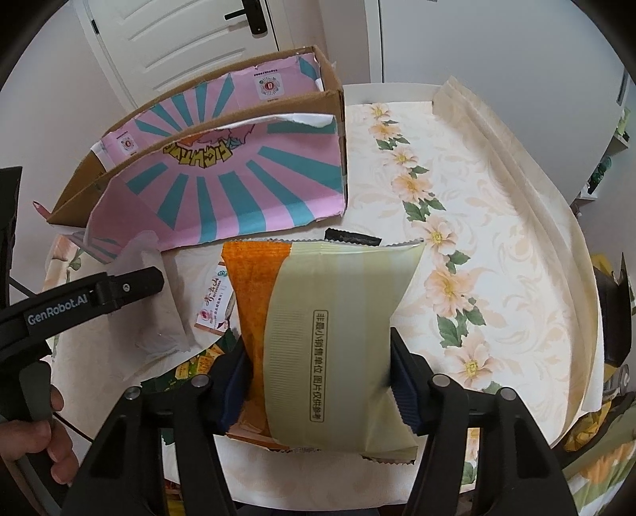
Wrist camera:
> Distance from camera: which is greater, the spot at pixel (297,454) or the spot at pixel (499,255)?
the spot at pixel (499,255)
> Depth to the spot at pixel (369,320), please. Use mm.
roughly 85 mm
> Need to know the nearer one: the spot at pixel (263,326) or the spot at pixel (167,183).
the spot at pixel (263,326)
> What's the as-the-crow-flies distance from the spot at pixel (297,454) to the spot at pixel (263,326), in mm?
roughly 92 mm
